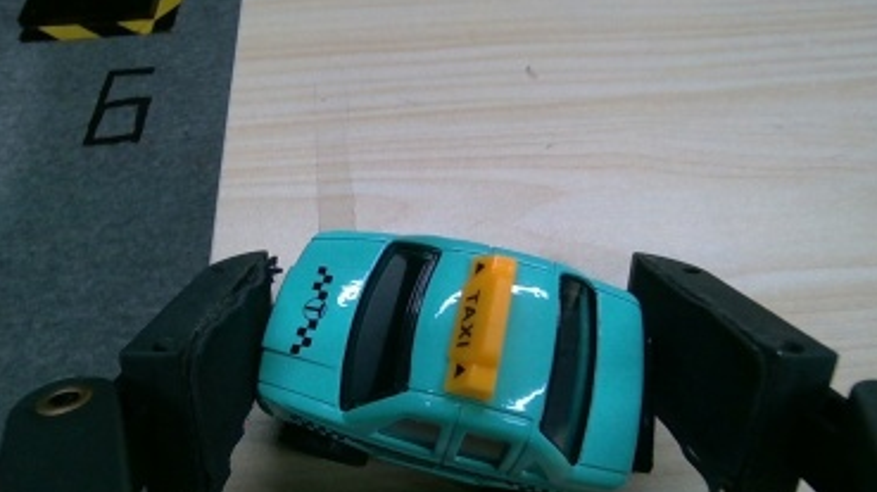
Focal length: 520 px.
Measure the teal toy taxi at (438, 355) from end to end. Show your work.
Physical size ≈ 5.6 cm
Opposite edges: (271, 318), (640, 400)
Size in the image = √((640 - 271)² + (400 - 318)²) = 378 px
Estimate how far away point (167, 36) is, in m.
1.139
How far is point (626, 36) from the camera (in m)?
0.164
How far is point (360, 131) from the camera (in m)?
0.147
